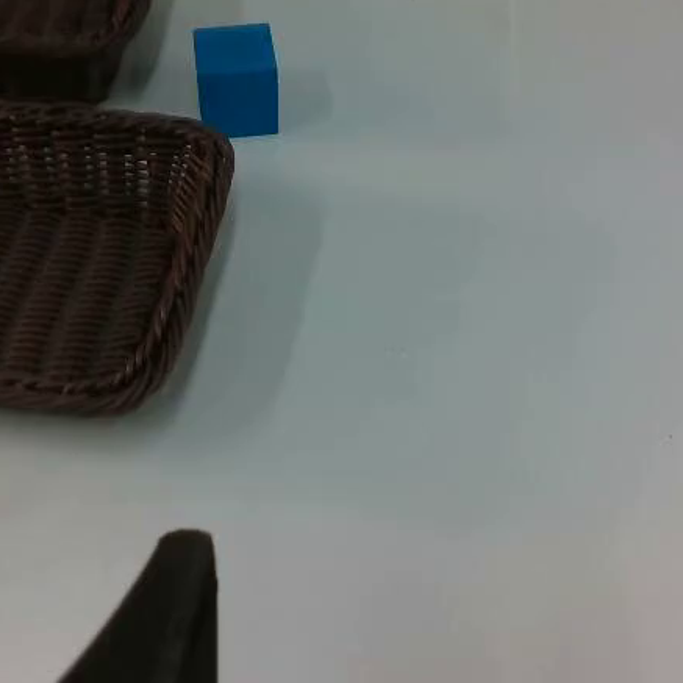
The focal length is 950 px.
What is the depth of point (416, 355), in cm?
48.8
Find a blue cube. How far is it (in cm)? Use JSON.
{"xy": [236, 77], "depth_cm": 57.1}
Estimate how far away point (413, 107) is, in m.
0.621
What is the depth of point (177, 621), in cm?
9.1
